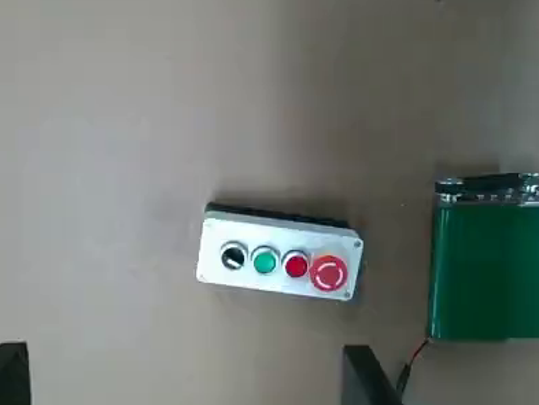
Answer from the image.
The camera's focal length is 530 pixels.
> Does the red button @ (329, 275) measure wider than 0.9 inches? Return JSON.
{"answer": true}
> If the green button @ (265, 261) had to go to where the red button @ (329, 275) is, what would the move be in the camera's left/right, up/down and forward/back directions? [inches] Count left and up and forward as positive. Return JSON.
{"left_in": -2.6, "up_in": -0.5, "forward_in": -0.4}
